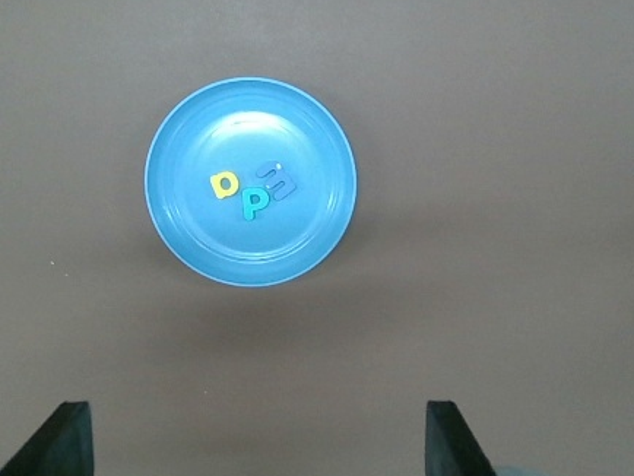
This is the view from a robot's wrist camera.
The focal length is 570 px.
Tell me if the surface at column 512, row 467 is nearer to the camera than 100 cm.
Yes.
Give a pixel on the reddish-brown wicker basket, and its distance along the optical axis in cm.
I can't see the reddish-brown wicker basket here.
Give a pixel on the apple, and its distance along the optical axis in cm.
There isn't an apple in this view.
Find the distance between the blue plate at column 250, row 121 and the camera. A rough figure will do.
The depth is 53 cm.
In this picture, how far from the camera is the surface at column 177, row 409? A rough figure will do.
It's 60 cm away.
